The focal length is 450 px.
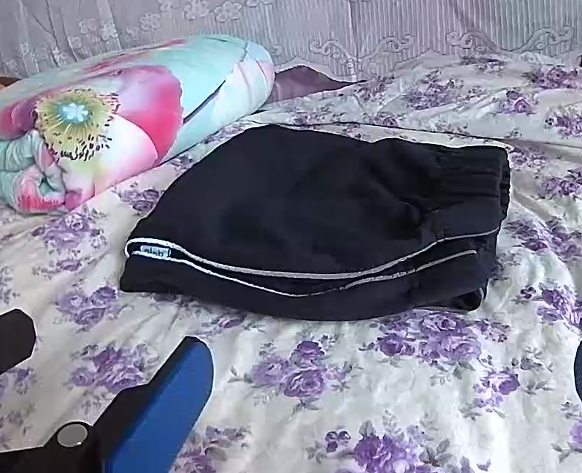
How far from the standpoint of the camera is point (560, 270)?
0.276 meters

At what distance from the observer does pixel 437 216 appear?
28.0 centimetres

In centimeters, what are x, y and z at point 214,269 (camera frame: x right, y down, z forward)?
(-5.2, 2.2, 29.8)

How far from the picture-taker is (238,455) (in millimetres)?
178

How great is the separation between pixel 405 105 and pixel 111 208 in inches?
14.17

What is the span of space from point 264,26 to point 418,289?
22.38 inches

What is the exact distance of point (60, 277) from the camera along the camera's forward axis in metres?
0.320

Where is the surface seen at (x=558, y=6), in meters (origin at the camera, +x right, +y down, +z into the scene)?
(0.324, -0.294, 0.441)

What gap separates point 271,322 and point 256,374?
0.149ft

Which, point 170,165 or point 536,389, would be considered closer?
point 536,389

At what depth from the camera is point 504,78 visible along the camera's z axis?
474 millimetres

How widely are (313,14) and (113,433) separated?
2.214 feet

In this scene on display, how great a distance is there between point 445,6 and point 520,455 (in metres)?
0.560

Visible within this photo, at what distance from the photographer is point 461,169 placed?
31.6cm

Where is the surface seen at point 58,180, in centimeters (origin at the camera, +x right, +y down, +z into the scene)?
(-22.8, -4.9, 39.3)

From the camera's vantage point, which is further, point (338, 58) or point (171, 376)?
point (338, 58)

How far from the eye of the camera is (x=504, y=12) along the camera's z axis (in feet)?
1.587

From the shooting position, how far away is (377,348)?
0.233m

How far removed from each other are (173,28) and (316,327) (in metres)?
0.672

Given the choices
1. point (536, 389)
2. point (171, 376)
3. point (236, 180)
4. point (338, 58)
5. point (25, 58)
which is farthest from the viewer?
point (25, 58)

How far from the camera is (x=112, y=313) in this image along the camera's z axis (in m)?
0.281

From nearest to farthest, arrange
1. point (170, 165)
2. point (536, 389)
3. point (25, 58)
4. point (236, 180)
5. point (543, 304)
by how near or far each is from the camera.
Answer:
point (536, 389), point (543, 304), point (236, 180), point (170, 165), point (25, 58)

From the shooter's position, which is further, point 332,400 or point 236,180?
point 236,180
